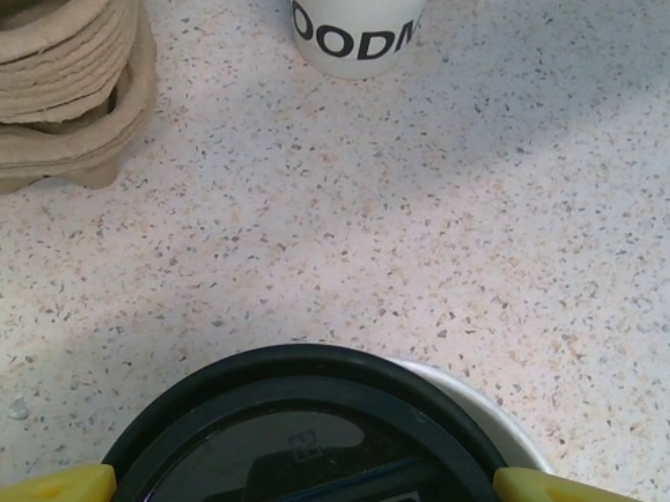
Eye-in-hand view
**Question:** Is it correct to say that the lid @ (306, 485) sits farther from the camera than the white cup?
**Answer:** No

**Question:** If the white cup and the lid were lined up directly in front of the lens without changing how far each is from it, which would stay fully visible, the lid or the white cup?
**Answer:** The lid

